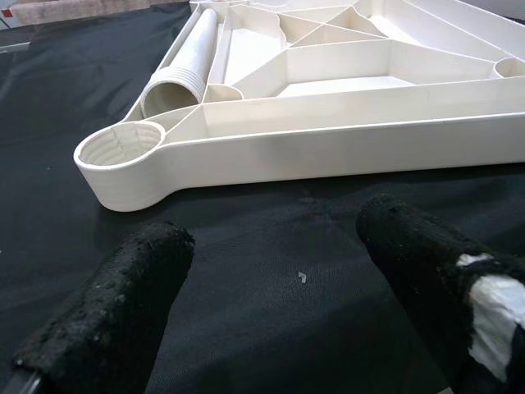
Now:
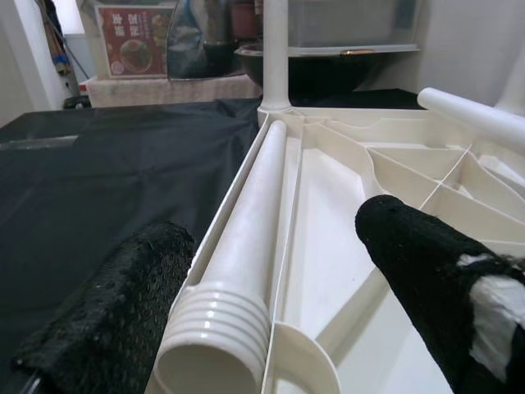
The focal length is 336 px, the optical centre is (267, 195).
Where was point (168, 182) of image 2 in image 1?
[124, 62]
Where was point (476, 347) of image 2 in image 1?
on the gripper
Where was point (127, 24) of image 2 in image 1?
out of view
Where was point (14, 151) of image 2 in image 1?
out of view
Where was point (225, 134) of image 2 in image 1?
[165, 27]
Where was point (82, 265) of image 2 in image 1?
[75, 109]
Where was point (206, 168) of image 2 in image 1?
[153, 50]
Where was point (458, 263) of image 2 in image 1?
on the gripper
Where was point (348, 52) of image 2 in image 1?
out of view
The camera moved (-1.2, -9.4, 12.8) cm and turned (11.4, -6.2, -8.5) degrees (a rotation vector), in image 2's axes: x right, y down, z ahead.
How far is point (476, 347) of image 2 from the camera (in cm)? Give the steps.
Match in image 1: it moves with the camera, so can't triangulate
Depth by eye ~ 6.0 cm
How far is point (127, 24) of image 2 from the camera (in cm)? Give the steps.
Match in image 1: out of view, so can't triangulate
Depth by eye ~ 88.1 cm
